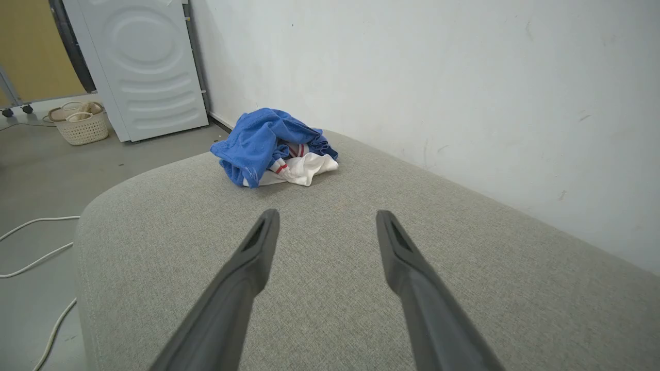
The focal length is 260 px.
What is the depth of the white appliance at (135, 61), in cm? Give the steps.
Physical size ≈ 47.1 cm
Endpoints: (90, 72), (190, 50)
Size in pixels = sqrt((190 - 90)^2 + (72 - 50)^2) = 102 px
Distance from the camera = focal length * physical size / size in pixels = 260 * 47.1 / 102 = 120.1 cm
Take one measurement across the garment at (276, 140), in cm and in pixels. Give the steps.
Physical size ≈ 15.1 cm
Endpoints: (219, 160), (312, 128)
Size in pixels = sqrt((312 - 219)^2 + (160 - 128)^2) = 98 px
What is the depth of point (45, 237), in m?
0.813
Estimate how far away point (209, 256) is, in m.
0.270
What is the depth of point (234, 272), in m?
0.078
